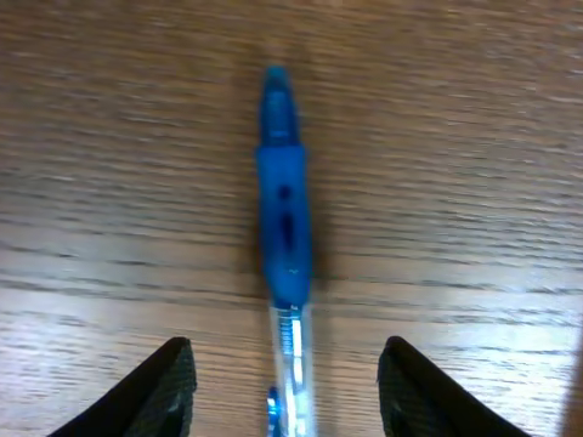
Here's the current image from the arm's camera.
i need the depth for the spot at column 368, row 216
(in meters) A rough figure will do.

0.10 meters, roughly.

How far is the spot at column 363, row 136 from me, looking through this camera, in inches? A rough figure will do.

About 4 inches from the camera.

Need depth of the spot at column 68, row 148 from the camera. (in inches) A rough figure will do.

It's 4 inches away.

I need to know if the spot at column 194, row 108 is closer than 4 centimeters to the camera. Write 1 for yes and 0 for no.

0

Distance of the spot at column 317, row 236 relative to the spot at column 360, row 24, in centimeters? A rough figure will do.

Approximately 5 centimeters.

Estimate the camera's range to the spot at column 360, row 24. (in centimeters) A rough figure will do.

The spot at column 360, row 24 sits about 9 centimeters away.

